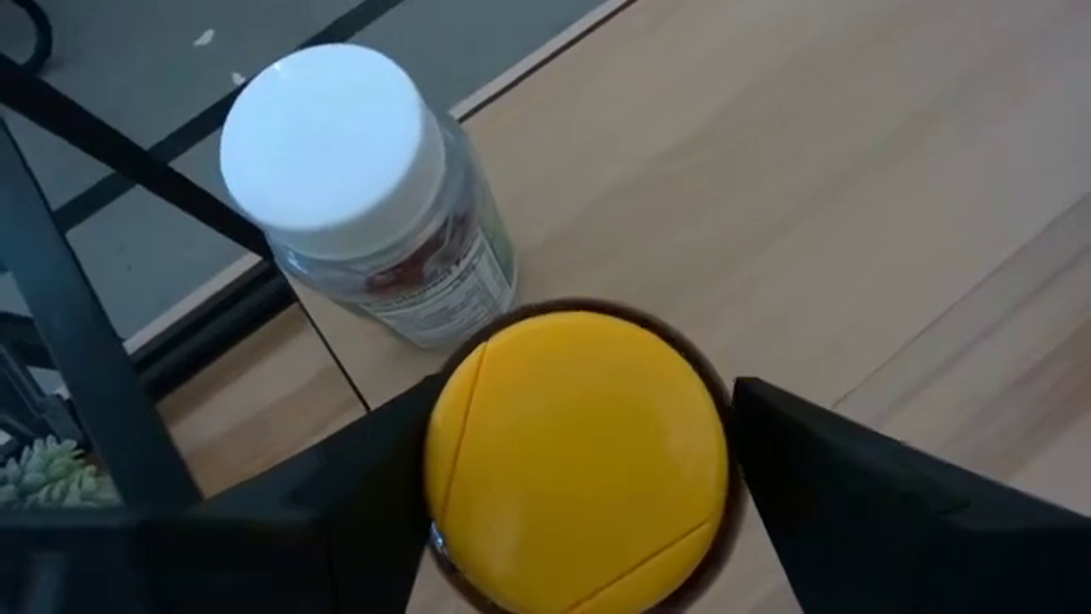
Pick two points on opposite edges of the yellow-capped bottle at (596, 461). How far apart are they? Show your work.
True size ~ 4.5 cm
Opposite edges: (425, 461), (728, 461)
Size in the image = 728 - 425 = 303 px
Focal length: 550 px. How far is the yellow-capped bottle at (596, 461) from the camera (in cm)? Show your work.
Distance from the camera = focal length * true size / size in the image = 550 * 4.5 / 303 = 8.2 cm
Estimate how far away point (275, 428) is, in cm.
26.8
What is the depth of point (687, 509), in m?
0.079
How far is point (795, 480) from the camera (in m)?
0.086
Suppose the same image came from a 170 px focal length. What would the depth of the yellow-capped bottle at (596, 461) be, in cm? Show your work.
Distance from the camera = focal length * true size / size in the image = 170 * 4.5 / 303 = 2.5 cm
